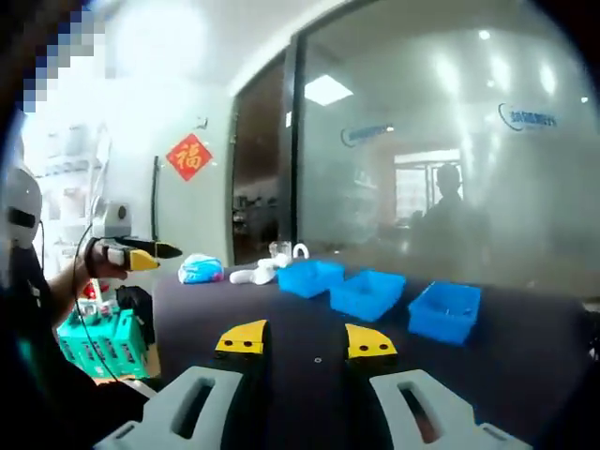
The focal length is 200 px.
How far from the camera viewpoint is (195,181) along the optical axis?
4.929 feet

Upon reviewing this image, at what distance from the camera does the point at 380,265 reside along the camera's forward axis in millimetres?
712

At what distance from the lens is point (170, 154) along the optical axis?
1321 mm

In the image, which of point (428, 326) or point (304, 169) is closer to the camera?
point (428, 326)

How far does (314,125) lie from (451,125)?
650 mm

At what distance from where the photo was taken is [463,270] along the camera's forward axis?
1.557 feet

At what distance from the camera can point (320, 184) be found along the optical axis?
0.91 meters

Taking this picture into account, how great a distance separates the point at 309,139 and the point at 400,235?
643 millimetres

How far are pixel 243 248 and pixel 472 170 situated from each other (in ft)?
5.67

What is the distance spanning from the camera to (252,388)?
52mm

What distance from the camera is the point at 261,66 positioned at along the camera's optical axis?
4.100 feet

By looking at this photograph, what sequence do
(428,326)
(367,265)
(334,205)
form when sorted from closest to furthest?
(428,326) → (367,265) → (334,205)

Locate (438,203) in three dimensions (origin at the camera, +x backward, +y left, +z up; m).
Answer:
(-0.528, -0.401, 0.086)

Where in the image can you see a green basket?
[103, 343]

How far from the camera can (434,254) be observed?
55.2cm

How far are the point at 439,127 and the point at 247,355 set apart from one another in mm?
715

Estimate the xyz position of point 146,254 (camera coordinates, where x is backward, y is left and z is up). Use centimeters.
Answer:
(-20.0, 22.1, -3.1)

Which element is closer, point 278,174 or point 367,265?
point 367,265
